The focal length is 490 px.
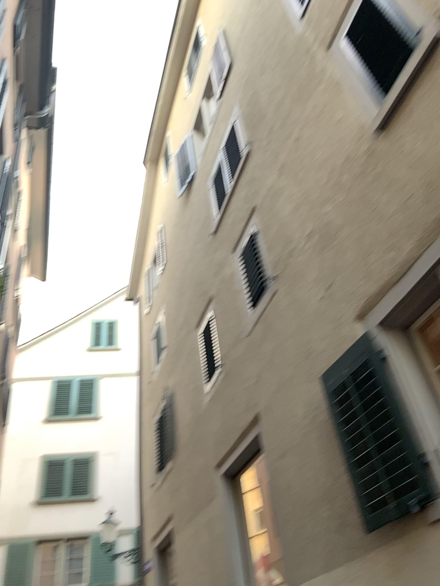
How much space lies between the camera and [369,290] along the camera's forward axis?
4.27m

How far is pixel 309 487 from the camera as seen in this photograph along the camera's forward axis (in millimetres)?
4809

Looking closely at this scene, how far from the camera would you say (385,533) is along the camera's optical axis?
3736mm

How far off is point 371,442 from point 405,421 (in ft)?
1.19

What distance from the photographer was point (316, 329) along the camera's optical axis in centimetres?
495

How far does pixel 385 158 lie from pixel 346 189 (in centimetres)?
57

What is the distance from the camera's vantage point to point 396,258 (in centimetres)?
399

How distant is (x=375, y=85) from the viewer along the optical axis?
4.53m

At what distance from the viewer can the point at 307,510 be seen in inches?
190

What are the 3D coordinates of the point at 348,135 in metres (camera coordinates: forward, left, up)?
(4.84, -1.25, 1.54)

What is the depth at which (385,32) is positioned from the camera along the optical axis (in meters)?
4.41

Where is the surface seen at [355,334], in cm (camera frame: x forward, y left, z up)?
(438, -119, -38)

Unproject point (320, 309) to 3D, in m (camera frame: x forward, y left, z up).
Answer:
(4.92, -1.00, -0.17)

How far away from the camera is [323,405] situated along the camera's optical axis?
15.5 feet
